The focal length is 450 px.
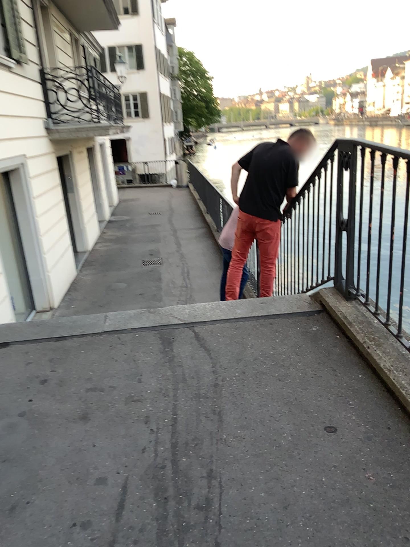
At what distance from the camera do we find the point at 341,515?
1.64m

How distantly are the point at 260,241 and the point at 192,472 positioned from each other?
8.43 ft

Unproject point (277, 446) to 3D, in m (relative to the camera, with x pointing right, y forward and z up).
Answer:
(0.31, 1.96, -0.76)

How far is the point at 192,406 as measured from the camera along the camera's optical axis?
2248mm

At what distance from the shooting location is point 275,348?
271 cm

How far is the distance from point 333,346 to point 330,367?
23 centimetres

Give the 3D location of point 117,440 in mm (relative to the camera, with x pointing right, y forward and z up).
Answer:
(-401, 2053, -763)

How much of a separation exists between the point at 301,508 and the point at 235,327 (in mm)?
1433

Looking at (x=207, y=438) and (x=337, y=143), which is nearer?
(x=207, y=438)

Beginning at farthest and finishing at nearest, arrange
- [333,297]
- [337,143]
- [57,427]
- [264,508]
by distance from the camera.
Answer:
[333,297] > [337,143] > [57,427] > [264,508]

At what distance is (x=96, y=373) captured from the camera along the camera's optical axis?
2.57 meters

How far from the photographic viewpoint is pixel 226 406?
2.23 metres

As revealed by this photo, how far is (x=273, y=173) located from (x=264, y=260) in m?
0.80

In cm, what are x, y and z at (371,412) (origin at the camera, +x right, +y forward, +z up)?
(78, 214, -66)

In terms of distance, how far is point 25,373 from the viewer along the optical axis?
2.62m

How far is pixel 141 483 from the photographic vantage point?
1815mm

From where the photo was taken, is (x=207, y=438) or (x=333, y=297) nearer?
(x=207, y=438)

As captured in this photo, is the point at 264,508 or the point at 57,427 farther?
the point at 57,427

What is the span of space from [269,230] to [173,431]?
236cm

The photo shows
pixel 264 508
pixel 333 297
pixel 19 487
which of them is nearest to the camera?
pixel 264 508

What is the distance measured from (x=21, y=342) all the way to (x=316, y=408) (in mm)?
1953

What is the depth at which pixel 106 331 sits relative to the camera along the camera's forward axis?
305 cm

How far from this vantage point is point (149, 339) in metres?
2.91
